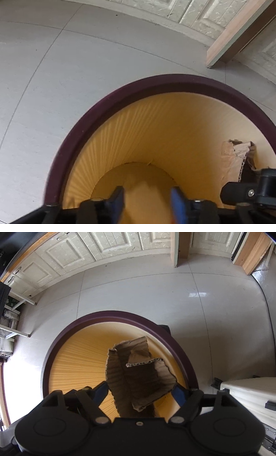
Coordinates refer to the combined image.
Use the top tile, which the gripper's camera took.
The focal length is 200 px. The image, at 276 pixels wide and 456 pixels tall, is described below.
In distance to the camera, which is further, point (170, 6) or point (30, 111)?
point (170, 6)

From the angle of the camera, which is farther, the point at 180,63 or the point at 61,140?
the point at 180,63

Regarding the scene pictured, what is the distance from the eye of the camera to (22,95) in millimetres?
647

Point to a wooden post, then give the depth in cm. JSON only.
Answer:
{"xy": [243, 22], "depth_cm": 64.3}

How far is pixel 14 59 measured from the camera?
69.6 centimetres

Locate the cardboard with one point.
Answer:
(235,158)

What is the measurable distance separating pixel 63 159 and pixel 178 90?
113mm

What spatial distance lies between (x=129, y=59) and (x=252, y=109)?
2.254 feet

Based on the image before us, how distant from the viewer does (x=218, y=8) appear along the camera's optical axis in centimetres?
75.4

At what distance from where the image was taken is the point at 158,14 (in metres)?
0.877

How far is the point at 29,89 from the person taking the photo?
2.170 feet

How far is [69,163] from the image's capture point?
0.135 metres

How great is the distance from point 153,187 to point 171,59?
0.640 metres

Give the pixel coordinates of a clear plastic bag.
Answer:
(148, 214)

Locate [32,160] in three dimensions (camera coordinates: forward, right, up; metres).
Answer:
(0.566, -0.337, -0.143)

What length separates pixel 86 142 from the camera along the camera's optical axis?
15.0 cm

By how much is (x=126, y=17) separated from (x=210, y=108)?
0.874m

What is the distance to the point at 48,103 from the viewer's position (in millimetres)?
657

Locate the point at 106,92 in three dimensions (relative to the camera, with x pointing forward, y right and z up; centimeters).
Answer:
(72.4, -11.2, 7.0)

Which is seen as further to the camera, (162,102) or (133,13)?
(133,13)
